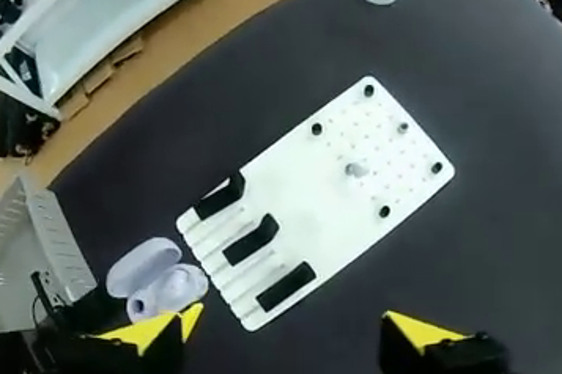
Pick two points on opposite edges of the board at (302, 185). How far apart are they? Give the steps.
Real span ≈ 16.1 cm
Edge pixels: (271, 144), (357, 258)
Span in the image = sqrt((357 - 271)^2 + (258 - 144)^2) = 143 px
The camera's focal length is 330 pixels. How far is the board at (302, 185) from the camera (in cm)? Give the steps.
Depth = focal length * real span / span in the image = 330 * 16.1 / 143 = 37.2 cm
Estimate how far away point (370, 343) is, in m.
0.337
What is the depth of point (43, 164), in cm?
132.4
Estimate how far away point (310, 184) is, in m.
0.369
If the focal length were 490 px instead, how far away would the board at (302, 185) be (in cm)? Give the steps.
Depth = focal length * real span / span in the image = 490 * 16.1 / 143 = 55.2 cm
